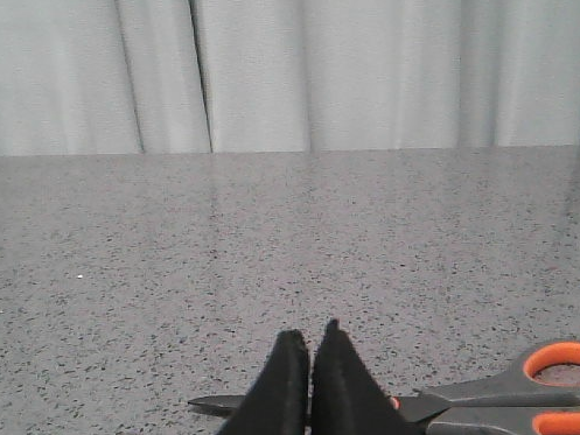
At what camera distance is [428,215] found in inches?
17.23

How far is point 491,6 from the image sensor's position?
56.7cm

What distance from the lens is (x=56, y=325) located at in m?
0.308

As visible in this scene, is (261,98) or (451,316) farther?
(261,98)

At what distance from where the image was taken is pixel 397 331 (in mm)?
293

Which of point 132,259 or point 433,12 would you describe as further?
point 433,12

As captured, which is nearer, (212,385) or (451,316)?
(212,385)

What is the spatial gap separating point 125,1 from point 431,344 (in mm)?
448

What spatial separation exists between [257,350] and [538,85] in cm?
44.9

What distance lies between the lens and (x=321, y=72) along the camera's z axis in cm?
60.2

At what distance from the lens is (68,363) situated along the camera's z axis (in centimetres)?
27.8

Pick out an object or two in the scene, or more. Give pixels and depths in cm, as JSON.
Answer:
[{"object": "scissors", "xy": [545, 400], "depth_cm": 23.2}]

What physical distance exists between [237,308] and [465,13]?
0.406m

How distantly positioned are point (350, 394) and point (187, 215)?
37.4cm

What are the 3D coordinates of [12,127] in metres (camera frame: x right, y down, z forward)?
(-0.282, -0.092, 0.601)

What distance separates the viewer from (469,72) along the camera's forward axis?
1.939 feet

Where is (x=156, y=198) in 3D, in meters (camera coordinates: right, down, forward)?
(-0.110, -0.016, 0.483)

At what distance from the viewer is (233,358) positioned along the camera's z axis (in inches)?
10.89
